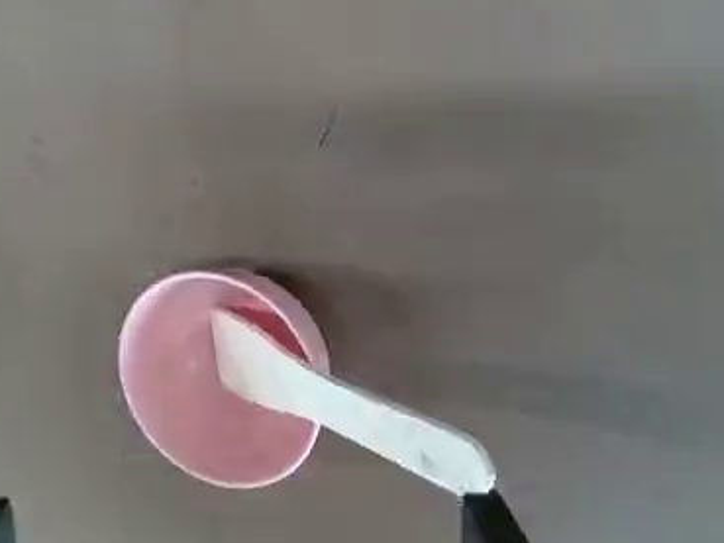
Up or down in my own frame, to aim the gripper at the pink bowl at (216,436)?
down
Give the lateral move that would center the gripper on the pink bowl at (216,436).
left by 3.2 centimetres
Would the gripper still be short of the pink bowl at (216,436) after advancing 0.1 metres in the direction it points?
yep
